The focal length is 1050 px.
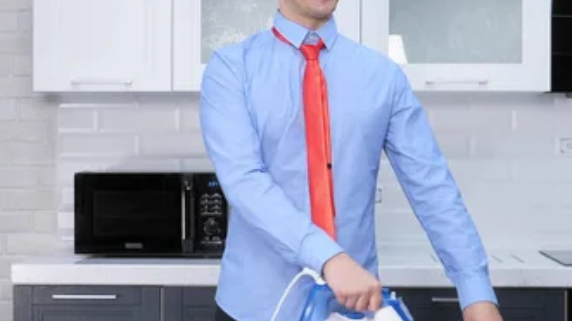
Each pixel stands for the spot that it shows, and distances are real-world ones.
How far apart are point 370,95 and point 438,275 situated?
3.75 feet

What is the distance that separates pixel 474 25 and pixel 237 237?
156cm

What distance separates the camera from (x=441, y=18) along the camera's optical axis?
341 centimetres

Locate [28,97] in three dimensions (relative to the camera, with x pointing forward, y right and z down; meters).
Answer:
(3.84, -0.93, -0.23)

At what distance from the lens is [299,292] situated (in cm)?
208

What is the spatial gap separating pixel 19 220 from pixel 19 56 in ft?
1.96

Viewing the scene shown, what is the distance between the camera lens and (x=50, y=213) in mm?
3842

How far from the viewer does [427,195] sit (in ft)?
7.16

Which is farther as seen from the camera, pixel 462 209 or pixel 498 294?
pixel 498 294

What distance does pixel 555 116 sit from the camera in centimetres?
377

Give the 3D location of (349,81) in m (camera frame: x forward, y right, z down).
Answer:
(2.14, 0.13, -0.16)

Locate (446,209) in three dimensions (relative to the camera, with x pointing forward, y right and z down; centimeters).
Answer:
(216, 33, 10)

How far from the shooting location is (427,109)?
12.4ft

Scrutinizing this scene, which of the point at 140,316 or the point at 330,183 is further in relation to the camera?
the point at 140,316

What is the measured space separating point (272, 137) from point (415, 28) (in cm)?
145

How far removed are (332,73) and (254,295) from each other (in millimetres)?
476

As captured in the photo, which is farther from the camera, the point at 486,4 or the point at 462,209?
the point at 486,4

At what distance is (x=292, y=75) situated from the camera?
211cm

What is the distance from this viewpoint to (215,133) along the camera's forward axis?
2.06 meters

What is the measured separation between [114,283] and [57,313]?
0.67 ft

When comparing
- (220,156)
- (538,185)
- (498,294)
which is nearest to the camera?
(220,156)

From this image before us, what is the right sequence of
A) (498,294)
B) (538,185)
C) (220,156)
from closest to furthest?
(220,156) < (498,294) < (538,185)

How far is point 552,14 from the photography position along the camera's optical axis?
3.41m
